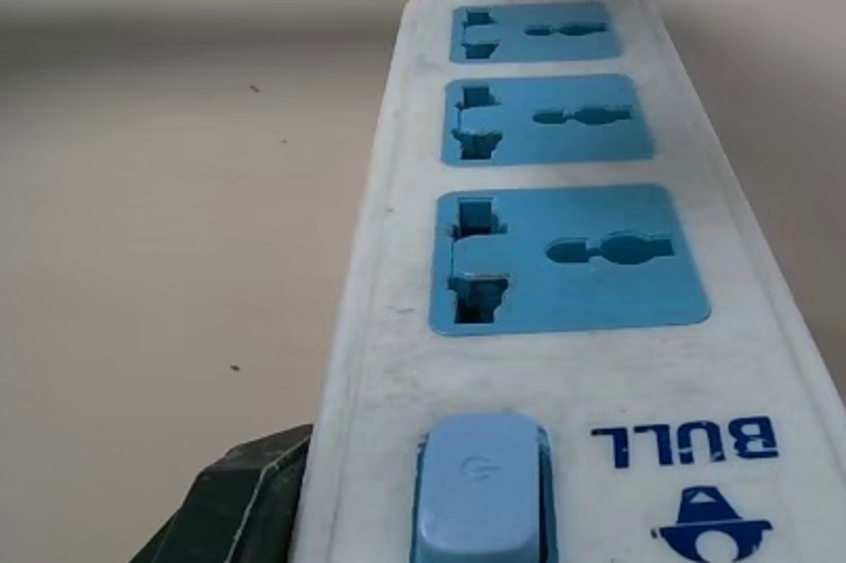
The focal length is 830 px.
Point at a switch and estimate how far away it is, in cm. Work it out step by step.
Pixel: (479, 498)
Opposite edges: (418, 499), (542, 499)
Size in the image = 542 - 418 = 124 px
True size: about 1.0 cm
Depth = focal length * true size / size in the image = 830 * 1.0 / 124 = 6.7 cm
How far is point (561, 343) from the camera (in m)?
0.09
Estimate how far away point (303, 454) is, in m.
0.08
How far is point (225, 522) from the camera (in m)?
0.07
